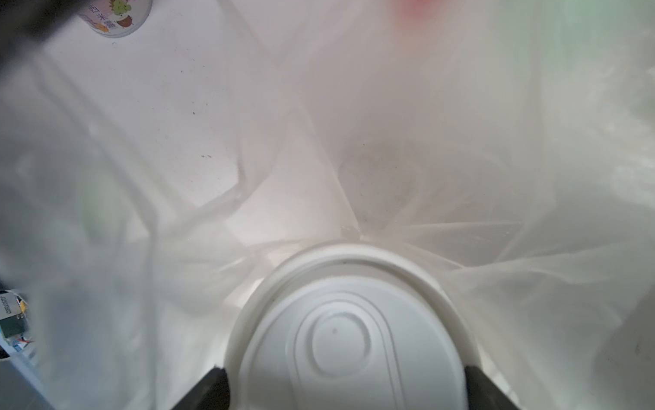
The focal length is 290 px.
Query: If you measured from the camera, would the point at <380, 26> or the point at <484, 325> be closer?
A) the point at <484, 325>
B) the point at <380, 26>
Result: A) the point at <484, 325>
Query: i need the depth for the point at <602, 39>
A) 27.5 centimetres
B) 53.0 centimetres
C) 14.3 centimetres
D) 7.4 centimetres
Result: A) 27.5 centimetres
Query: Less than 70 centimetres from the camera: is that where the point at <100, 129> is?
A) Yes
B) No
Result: A) Yes
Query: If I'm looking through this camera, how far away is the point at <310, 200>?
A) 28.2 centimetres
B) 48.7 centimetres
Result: A) 28.2 centimetres
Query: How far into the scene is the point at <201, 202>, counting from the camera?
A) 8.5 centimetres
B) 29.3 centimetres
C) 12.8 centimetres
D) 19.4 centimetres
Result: B) 29.3 centimetres
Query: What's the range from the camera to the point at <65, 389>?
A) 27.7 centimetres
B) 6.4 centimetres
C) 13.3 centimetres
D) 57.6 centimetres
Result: A) 27.7 centimetres
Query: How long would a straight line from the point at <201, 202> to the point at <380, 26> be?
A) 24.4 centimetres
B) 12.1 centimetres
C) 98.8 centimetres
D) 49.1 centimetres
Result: A) 24.4 centimetres
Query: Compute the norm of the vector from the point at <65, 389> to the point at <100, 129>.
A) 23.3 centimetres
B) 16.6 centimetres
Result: A) 23.3 centimetres
